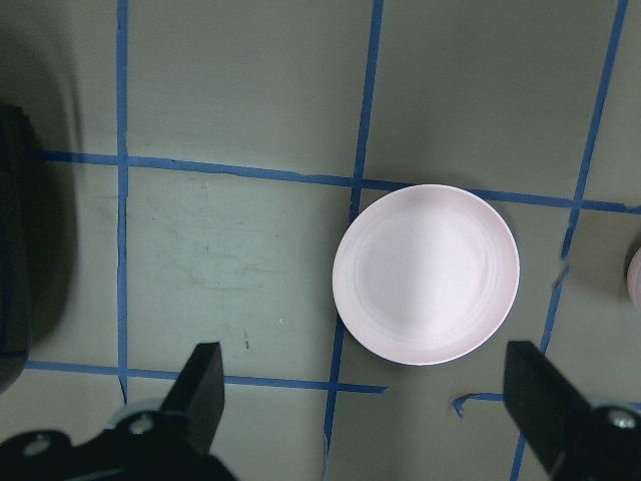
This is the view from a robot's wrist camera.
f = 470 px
What is the lateral distance, with direction, from the gripper tips to the plate at x=426, y=271?
9 cm to the right or so.
What distance is the plate at x=426, y=271 from the camera at?
That's 52 cm.
